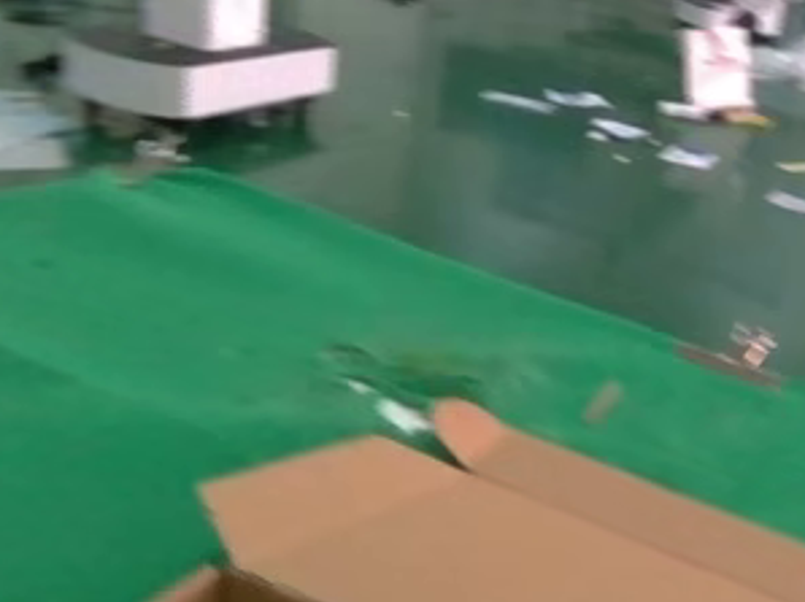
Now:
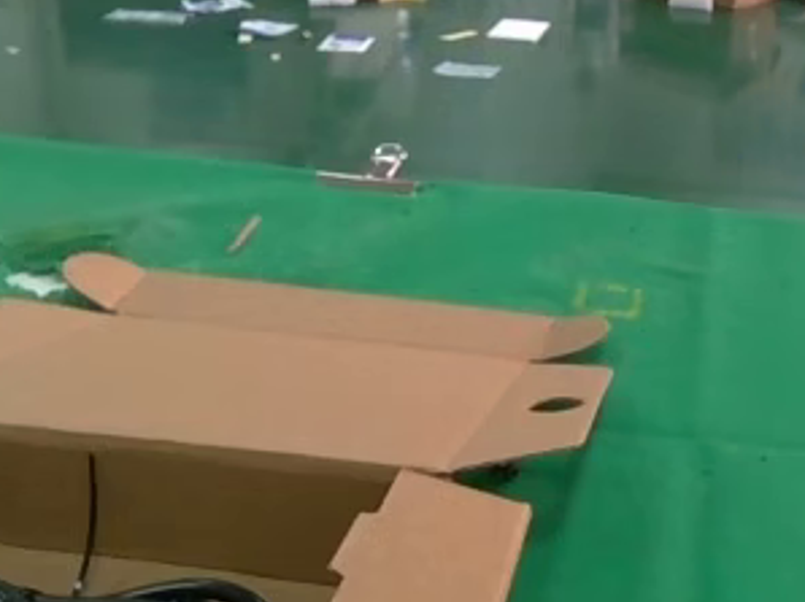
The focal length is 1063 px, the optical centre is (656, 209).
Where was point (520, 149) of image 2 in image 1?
out of view
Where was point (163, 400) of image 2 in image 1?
out of view
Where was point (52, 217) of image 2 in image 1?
[427, 342]
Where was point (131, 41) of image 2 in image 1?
[495, 120]
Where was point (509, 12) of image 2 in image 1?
out of view
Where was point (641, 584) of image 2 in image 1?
out of view
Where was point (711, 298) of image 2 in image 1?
out of view
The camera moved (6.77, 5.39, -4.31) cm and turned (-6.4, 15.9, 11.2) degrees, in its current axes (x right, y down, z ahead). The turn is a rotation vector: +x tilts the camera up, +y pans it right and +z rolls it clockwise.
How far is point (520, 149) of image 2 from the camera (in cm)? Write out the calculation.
In image 1: out of view, so can't triangulate
Estimated depth: about 283.4 cm
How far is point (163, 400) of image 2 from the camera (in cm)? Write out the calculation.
In image 1: out of view, so can't triangulate
Estimated depth: about 43.7 cm
